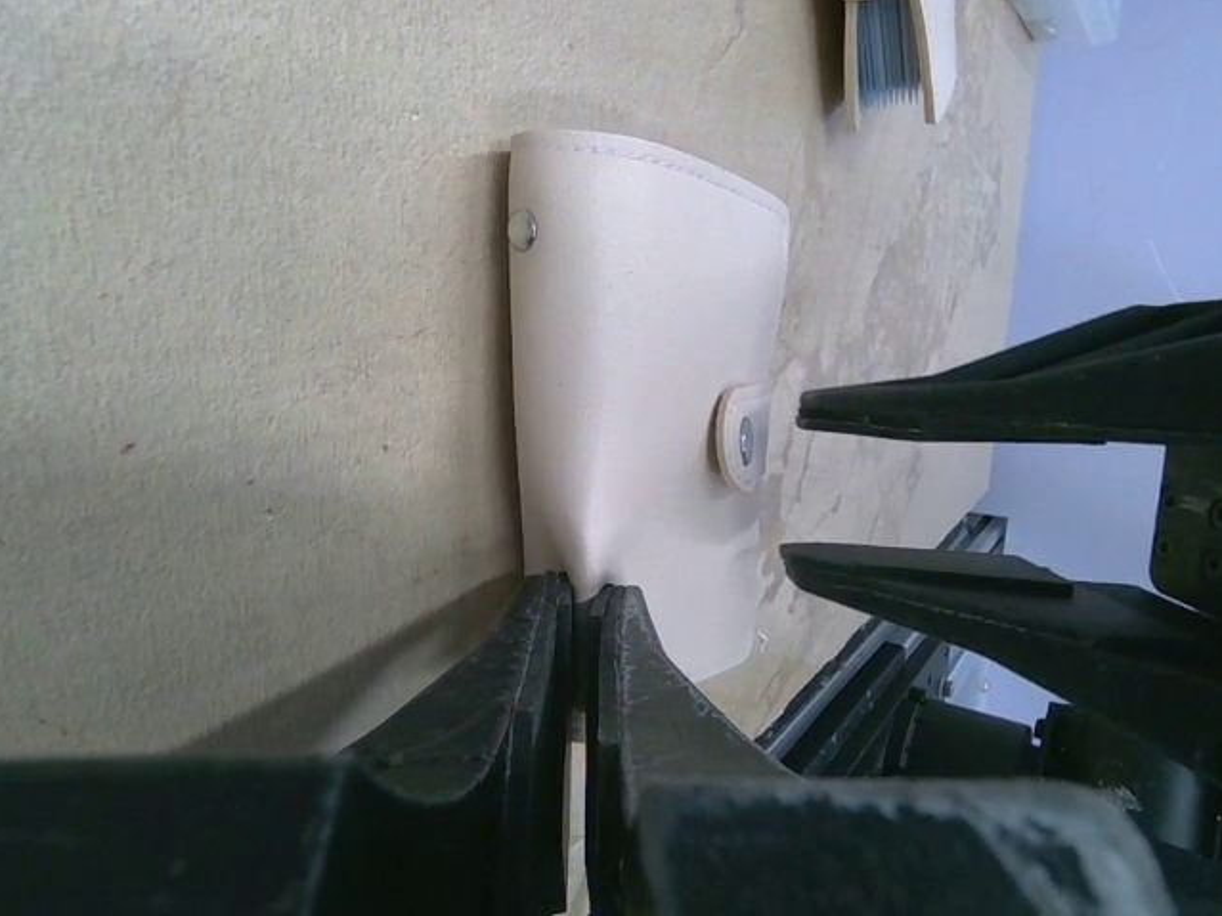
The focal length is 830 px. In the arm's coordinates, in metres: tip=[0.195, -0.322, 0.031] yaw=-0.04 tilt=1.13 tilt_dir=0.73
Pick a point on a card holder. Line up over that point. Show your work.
Card holder: at (639, 364)
Spot straight below the gripper: (491, 575)
Gap right in the picture ≈ 0.007 m
Gap up in the picture ≈ 0.041 m
Picture right, in the arm's axes = (cos(yaw), sin(yaw)) = (cos(-0.04), sin(-0.04)) = (0.999, -0.040)
Picture up, in the arm's axes = (-sin(yaw), cos(yaw)) = (0.040, 0.999)
Move = gap right × picture right + gap up × picture up = 0.007 × (0.999, -0.040) + 0.041 × (0.040, 0.999) = (0.009, 0.041) m
New position = tip + move = (0.195, -0.322) + (0.009, 0.041) = (0.204, -0.281) m
Distance to move = √(0.009² + 0.041²) = 0.042 m
Already lined up (within 0.02 m)? 0.042 ≥ 0.02, so no
